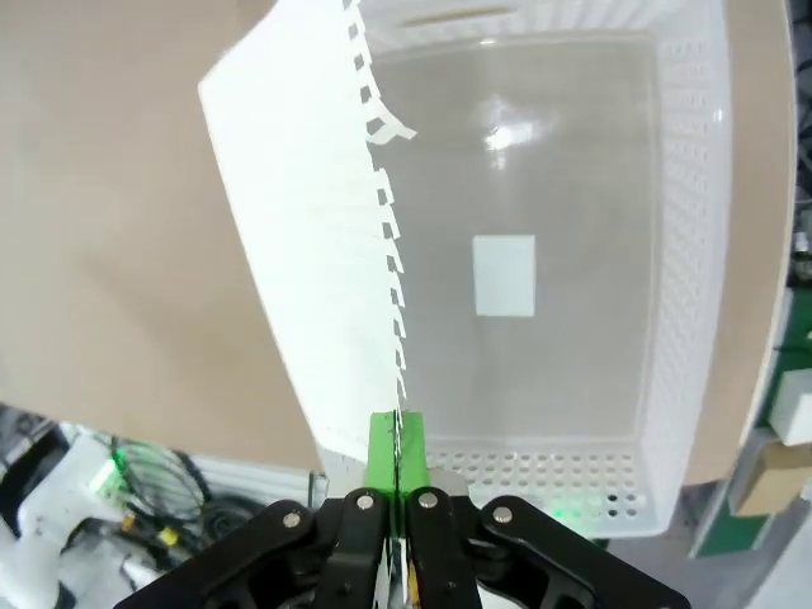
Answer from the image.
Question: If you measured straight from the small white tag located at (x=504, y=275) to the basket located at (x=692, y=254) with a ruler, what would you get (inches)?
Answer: 4.3 inches.

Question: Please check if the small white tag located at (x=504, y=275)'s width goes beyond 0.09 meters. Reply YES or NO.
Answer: NO.

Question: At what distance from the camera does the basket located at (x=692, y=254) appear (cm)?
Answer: 18.5 centimeters.

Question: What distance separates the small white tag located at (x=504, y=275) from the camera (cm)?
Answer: 26.4 centimeters.

